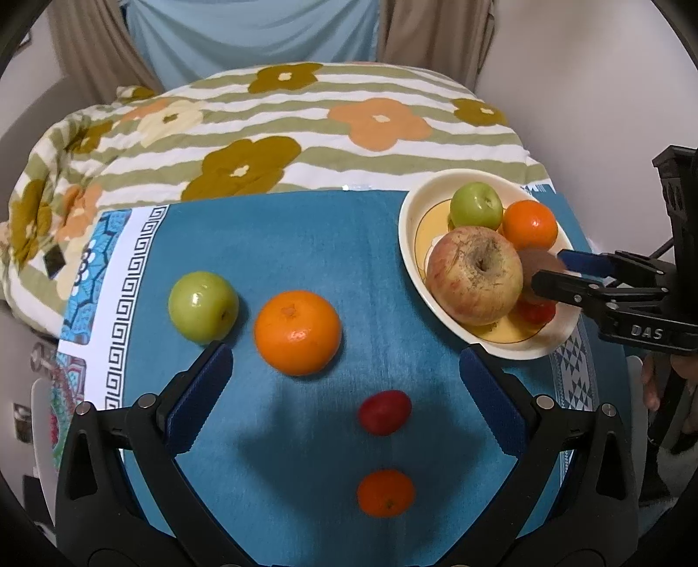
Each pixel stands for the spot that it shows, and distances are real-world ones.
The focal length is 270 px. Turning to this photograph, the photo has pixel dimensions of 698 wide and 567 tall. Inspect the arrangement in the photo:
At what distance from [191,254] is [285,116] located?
0.596 m

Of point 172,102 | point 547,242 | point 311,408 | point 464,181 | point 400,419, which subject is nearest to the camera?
point 400,419

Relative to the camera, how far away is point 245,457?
14.6cm

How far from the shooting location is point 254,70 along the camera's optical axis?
83.5 centimetres

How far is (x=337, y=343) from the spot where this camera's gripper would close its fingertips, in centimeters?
4.0

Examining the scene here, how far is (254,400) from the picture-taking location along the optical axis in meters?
0.170

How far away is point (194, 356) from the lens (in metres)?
0.181

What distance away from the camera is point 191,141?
62.3cm

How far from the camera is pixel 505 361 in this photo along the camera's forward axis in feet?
0.619

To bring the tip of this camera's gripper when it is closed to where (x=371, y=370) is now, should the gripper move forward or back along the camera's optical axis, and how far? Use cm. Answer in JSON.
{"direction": "forward", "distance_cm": 5.5}

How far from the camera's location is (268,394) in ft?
0.567

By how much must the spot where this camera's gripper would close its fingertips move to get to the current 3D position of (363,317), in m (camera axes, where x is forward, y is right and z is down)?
(0.076, 0.013, 0.005)

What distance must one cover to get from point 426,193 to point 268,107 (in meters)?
0.700

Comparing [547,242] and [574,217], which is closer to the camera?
[547,242]

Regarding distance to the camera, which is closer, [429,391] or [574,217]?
[429,391]

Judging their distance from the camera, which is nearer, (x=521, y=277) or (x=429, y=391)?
(x=521, y=277)

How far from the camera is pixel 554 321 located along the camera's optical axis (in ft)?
0.618

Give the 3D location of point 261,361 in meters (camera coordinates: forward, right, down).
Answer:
(0.185, -0.065, 0.071)

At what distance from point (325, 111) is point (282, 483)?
0.803 m

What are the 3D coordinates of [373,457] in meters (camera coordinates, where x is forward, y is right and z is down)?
(0.152, 0.018, 0.133)

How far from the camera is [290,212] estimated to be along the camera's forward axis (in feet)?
0.853

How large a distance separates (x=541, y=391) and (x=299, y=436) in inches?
8.11

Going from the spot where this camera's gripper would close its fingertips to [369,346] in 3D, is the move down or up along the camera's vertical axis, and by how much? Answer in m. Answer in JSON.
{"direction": "down", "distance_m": 0.024}

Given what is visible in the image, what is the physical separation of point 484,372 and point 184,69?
1.676 m

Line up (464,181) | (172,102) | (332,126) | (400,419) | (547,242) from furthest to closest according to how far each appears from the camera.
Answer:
(172,102), (332,126), (464,181), (547,242), (400,419)

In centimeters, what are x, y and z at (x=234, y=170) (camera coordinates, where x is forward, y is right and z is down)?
(55.8, -26.2, -22.4)

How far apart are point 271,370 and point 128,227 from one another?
25.0cm
